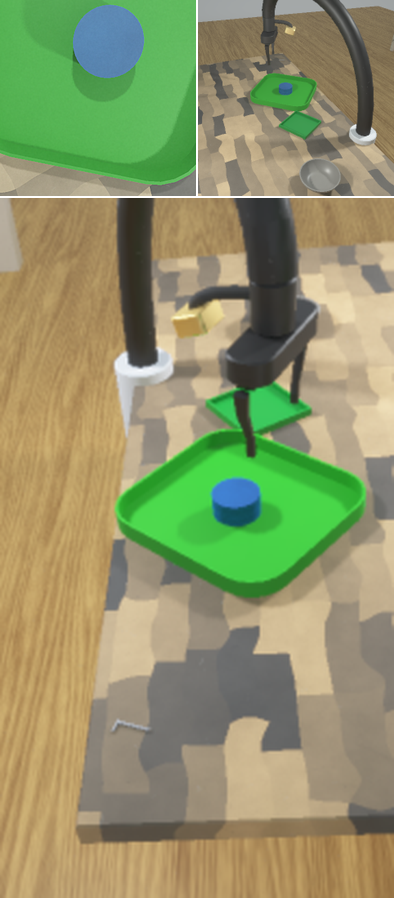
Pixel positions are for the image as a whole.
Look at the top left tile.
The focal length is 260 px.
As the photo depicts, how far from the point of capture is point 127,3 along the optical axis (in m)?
0.24

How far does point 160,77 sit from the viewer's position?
265 millimetres

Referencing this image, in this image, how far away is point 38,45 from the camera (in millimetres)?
248

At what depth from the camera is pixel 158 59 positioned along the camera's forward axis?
26.0cm

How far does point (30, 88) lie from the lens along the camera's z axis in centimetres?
25.8

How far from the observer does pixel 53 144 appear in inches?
10.83

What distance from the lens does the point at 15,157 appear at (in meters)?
0.25
